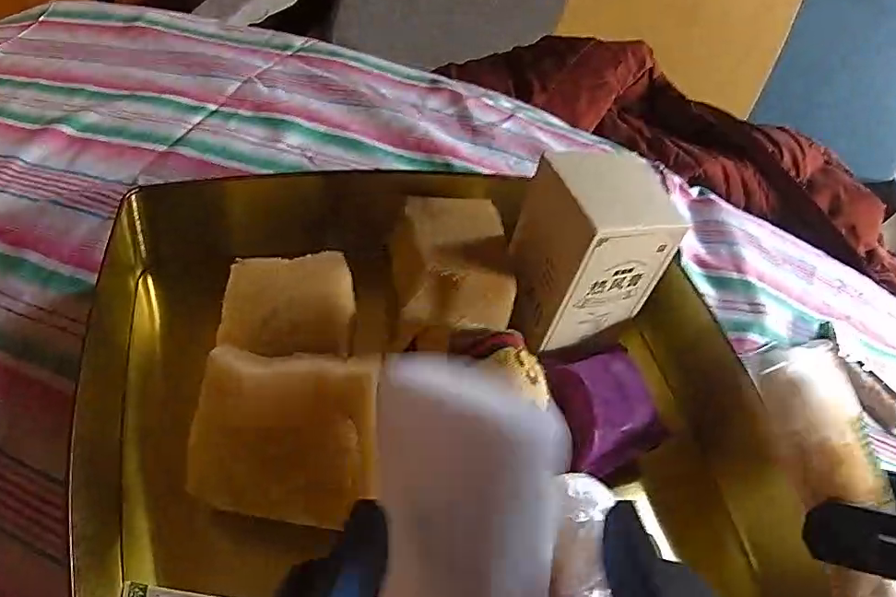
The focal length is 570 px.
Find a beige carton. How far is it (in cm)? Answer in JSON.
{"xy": [599, 254], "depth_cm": 22.1}
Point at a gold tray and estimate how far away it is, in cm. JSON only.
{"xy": [106, 365], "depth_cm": 18.5}
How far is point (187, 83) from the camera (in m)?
0.364
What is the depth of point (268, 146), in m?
0.339
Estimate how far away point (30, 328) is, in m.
0.212
